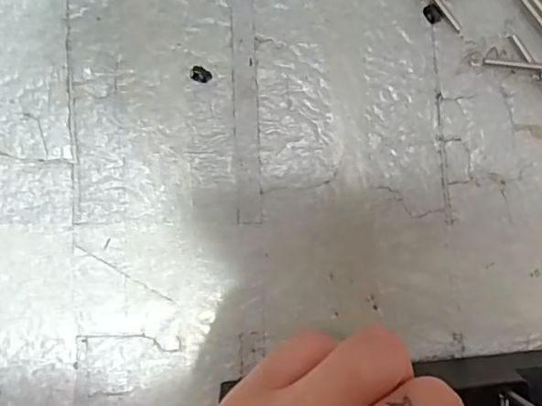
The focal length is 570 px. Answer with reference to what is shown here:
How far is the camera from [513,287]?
0.710 ft

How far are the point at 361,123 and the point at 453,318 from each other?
0.269 ft

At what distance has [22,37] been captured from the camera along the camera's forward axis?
213mm

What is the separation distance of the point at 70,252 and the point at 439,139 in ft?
0.48

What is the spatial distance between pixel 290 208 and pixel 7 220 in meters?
0.10

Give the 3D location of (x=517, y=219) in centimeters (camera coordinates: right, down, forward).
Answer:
(9.5, 0.6, 21.7)

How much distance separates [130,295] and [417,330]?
0.355 ft

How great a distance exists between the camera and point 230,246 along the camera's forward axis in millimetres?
211

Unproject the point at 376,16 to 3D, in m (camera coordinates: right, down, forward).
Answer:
(0.041, -0.072, 0.219)

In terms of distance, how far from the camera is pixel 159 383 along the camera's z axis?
0.681 feet

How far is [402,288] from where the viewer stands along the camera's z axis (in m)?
0.21

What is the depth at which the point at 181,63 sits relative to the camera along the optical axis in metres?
0.21

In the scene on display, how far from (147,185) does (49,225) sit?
38mm

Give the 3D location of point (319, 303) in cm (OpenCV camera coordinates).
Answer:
(1.8, 3.8, 21.3)

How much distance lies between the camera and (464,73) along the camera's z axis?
0.22 metres

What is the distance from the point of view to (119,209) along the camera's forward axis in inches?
8.29

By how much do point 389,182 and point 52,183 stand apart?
12.7 cm

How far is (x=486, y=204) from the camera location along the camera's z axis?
8.56 inches
